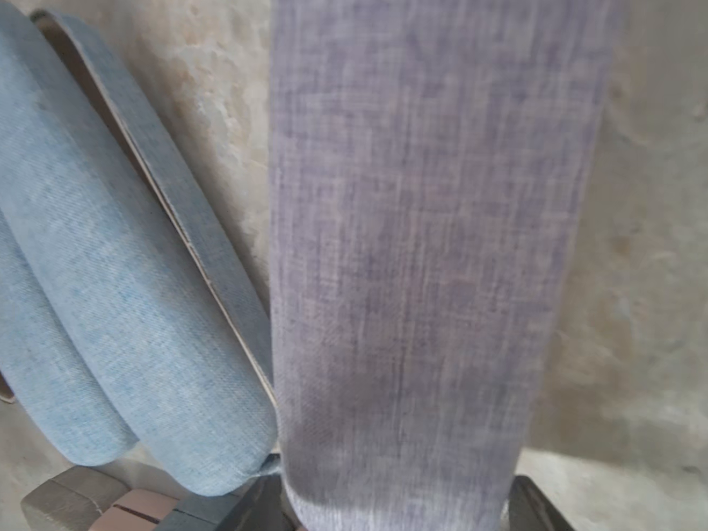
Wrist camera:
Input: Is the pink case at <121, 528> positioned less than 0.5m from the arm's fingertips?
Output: yes
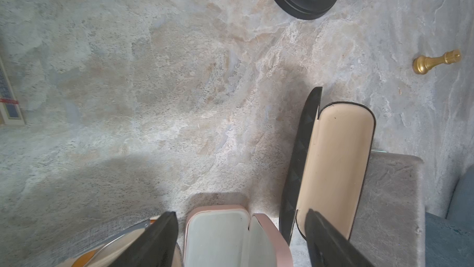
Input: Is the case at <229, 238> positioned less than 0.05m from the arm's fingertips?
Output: no
